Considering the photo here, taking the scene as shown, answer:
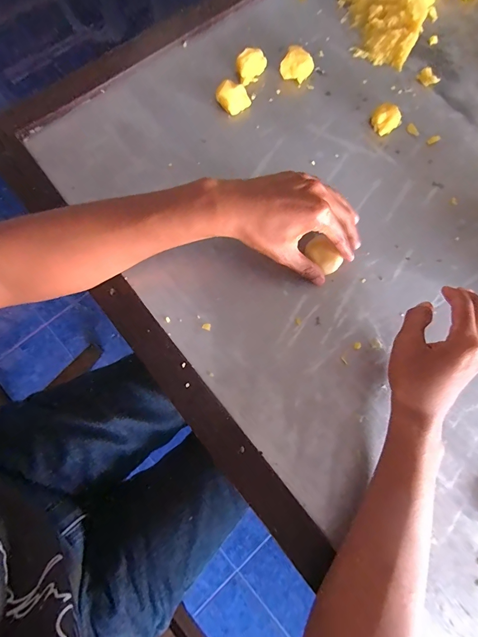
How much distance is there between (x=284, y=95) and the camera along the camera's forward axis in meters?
0.407

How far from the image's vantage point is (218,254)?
1.183ft

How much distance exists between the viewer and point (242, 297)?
35.3 cm

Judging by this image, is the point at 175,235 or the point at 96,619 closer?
the point at 175,235

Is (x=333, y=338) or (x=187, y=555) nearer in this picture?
(x=333, y=338)

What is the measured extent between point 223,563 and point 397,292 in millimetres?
932

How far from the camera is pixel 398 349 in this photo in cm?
29.3

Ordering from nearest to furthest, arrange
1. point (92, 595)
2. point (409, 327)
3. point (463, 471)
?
point (409, 327)
point (463, 471)
point (92, 595)

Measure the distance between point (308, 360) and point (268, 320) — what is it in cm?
5.6

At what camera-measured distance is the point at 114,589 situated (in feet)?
1.192

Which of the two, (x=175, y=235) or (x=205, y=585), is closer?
(x=175, y=235)

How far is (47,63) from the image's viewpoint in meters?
1.588

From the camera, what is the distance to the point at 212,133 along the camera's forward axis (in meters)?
0.390

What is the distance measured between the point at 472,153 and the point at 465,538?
16.31 inches

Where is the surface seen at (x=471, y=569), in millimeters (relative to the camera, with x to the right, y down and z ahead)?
(206, 221, 304)

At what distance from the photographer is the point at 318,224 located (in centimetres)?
29.3

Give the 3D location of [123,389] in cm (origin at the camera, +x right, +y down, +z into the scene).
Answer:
(-14.0, 8.5, 41.3)

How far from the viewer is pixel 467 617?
0.966 feet

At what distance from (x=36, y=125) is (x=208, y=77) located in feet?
0.697

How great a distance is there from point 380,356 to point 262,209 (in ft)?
0.622

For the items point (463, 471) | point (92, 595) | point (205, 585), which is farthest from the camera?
point (205, 585)

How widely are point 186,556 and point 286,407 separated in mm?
214

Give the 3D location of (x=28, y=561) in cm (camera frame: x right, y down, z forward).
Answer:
(-21.1, 24.3, 34.9)
